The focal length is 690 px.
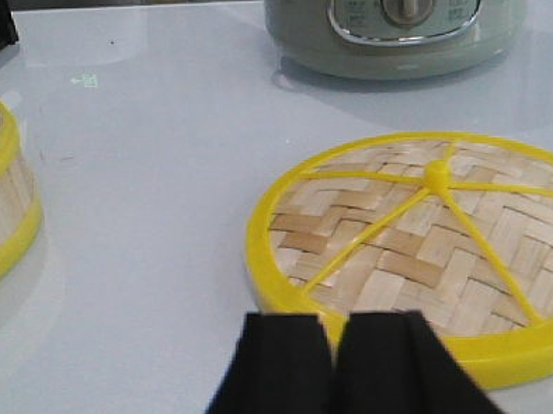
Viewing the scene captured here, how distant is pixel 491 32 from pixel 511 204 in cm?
24.5

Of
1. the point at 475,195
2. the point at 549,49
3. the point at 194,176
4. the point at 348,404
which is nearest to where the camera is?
the point at 348,404

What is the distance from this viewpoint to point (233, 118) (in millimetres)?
572

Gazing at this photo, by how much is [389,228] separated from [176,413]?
0.14m

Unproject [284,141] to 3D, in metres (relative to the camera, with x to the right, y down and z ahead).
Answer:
(0.006, -0.051, 0.530)

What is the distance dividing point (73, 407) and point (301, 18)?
367 mm

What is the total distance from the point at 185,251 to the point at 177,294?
1.52 inches

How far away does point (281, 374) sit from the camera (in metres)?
0.10

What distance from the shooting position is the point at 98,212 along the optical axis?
0.47 meters

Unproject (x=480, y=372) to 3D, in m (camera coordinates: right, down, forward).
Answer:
(0.088, 0.072, 0.298)

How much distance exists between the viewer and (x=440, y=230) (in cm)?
35.0

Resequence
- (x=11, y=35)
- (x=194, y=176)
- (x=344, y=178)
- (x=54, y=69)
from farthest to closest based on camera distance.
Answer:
(x=11, y=35)
(x=54, y=69)
(x=194, y=176)
(x=344, y=178)

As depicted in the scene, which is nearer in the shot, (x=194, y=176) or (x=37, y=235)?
(x=37, y=235)

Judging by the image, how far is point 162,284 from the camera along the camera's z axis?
1.306 feet

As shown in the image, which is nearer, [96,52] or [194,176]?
[194,176]

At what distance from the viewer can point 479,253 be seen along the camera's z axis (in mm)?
336

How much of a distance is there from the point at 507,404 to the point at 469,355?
27 millimetres

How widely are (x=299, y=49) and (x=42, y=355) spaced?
34.0 cm

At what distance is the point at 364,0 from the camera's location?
20.77 inches

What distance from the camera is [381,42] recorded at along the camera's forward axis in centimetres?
53.9

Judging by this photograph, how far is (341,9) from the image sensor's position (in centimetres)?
53.8

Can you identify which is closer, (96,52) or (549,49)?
(549,49)

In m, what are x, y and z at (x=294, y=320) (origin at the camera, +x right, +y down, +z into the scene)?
(0.003, 0.018, 0.109)
